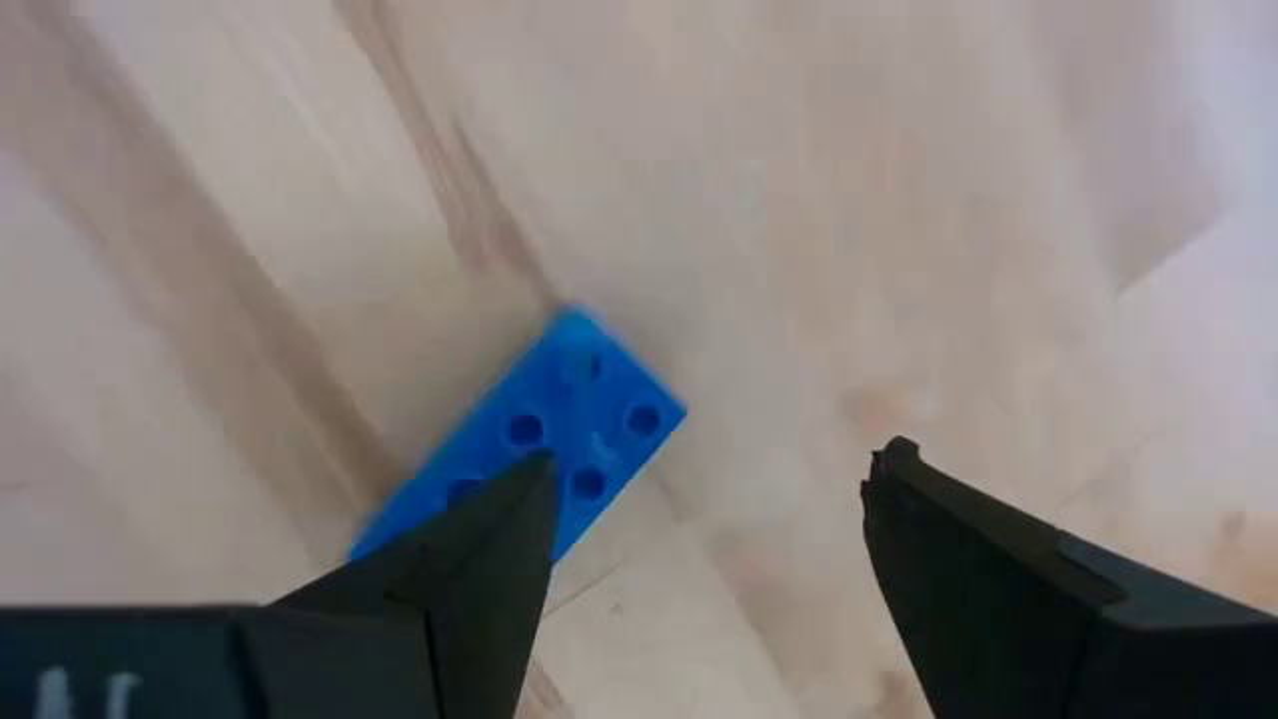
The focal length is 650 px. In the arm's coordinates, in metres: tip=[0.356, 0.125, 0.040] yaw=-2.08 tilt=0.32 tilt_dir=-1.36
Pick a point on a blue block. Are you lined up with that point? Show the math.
Blue block: at (580, 402)
Spot straight below the gripper: (649, 421)
Error right in the picture ~ -0.020 m
Error up in the picture ~ 0.012 m
Picture right, in the arm's axes = (cos(yaw), sin(yaw)) = (cos(-2.08), sin(-2.08)) = (-0.487, -0.873)
Picture up, in the arm's axes = (-sin(yaw), cos(yaw)) = (0.873, -0.487)
Move = error right * picture right + error up * picture up = -0.020 * (-0.487, -0.873) + 0.012 * (0.873, -0.487) = (0.020, 0.012) m
New position = tip + move = (0.356, 0.125) + (0.020, 0.012) = (0.376, 0.137) m
Distance to move = sqrt(0.020**2 + 0.012**2) = 0.023 m
Lined up (within 0.02 m)? 0.023 >= 0.02, so no
